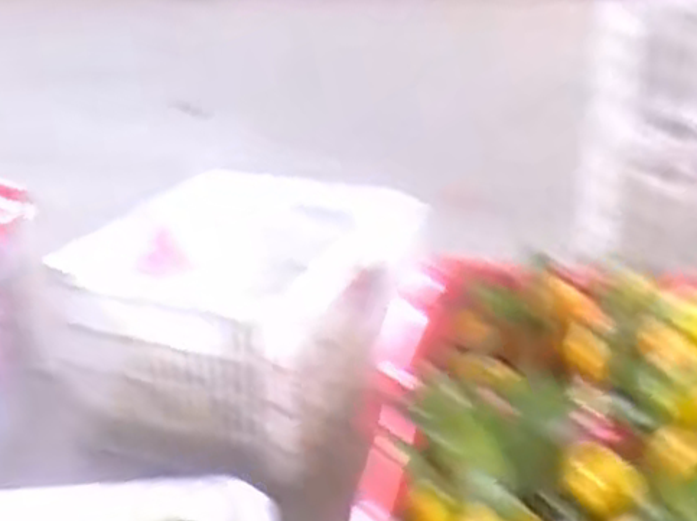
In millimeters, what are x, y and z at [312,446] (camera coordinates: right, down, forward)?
(-48, 249, 1313)

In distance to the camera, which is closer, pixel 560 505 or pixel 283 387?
pixel 560 505

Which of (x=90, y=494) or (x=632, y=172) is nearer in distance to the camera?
(x=90, y=494)

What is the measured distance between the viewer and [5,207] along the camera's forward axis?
143.0 cm

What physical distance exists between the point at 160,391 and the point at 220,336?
0.485ft

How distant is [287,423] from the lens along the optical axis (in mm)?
1310

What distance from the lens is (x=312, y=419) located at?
1.309 metres

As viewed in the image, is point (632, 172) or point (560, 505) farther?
point (632, 172)

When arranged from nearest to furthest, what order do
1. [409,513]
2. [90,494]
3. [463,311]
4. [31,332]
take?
[409,513] → [90,494] → [463,311] → [31,332]

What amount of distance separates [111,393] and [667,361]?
808 mm

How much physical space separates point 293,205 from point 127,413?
0.475 metres

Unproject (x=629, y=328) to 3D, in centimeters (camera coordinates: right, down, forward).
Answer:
(26.4, 6.4, 93.2)

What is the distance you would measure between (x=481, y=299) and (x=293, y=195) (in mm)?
572

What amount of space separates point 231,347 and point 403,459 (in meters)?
0.530

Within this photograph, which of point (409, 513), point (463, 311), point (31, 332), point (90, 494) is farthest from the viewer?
point (31, 332)

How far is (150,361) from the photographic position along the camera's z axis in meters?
1.344

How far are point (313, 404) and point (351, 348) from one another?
160 mm

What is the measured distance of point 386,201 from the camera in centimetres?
162.4

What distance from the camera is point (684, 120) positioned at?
205.5cm

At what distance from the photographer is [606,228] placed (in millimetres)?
2246

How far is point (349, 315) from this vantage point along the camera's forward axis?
56.85 inches

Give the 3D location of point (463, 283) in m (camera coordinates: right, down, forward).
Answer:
(0.142, 0.029, 1.218)

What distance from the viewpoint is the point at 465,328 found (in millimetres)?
1185
